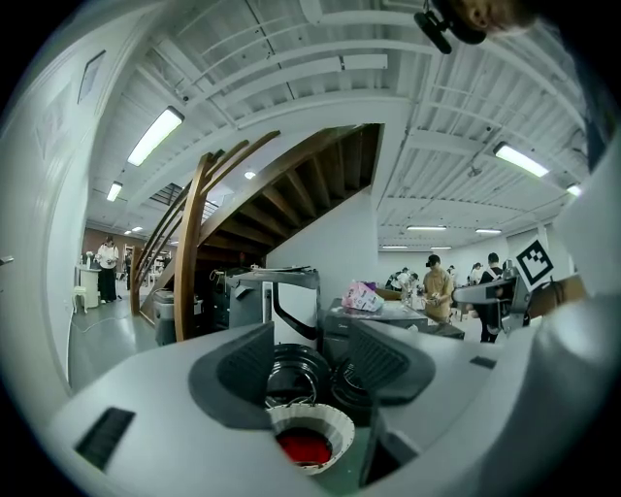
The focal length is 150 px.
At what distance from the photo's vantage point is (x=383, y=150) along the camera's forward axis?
1271mm

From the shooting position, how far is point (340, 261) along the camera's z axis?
2176mm

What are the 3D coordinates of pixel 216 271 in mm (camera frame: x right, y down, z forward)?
(-1190, 278, 1678)

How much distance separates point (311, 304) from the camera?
1.022m

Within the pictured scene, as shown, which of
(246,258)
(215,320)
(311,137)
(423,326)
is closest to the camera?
(423,326)

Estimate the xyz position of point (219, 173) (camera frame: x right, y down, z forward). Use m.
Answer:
(-0.912, -0.775, 1.245)

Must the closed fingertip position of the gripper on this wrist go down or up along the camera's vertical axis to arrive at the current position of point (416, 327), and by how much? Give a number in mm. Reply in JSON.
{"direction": "down", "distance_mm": 361}

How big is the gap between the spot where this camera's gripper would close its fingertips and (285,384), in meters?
0.786

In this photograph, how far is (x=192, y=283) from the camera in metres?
1.205

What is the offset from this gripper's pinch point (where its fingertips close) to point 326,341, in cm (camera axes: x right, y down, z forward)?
(8.6, 46.8, 64.0)

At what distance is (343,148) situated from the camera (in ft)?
4.385

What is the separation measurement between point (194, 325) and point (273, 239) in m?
1.607

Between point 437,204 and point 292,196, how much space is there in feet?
10.074

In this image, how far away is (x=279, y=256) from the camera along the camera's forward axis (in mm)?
2370

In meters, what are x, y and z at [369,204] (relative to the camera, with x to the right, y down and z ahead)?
(0.953, -0.730, 2.199)

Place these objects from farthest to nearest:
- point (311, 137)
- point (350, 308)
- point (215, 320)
point (215, 320)
point (311, 137)
point (350, 308)

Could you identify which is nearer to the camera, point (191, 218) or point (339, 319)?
point (339, 319)

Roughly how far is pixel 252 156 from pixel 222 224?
728 mm

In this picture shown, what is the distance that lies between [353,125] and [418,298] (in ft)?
7.125

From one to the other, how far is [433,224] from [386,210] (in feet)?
5.551

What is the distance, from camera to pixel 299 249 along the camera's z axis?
7.575ft

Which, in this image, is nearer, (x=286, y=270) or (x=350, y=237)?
(x=286, y=270)

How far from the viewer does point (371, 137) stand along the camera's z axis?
1285 millimetres

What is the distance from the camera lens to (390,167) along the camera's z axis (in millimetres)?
1515

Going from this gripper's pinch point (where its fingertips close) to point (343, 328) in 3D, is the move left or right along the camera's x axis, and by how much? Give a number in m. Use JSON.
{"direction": "right", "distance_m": 0.173}

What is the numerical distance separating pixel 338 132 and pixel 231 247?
1.714 m

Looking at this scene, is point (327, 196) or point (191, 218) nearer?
point (191, 218)
